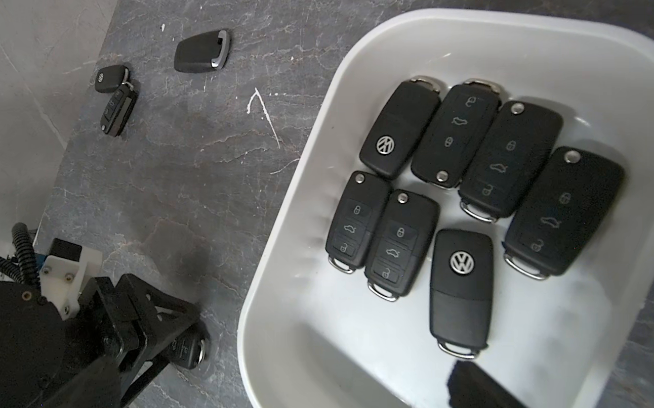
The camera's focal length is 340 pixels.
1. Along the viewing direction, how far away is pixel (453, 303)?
21.5 cm
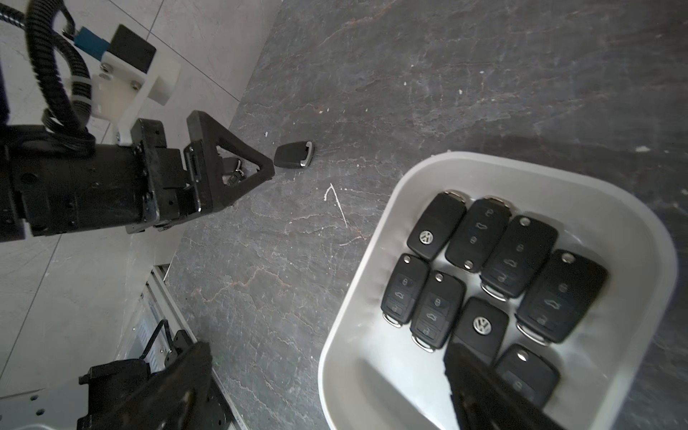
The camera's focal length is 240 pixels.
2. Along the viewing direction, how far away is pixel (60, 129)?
13.9 cm
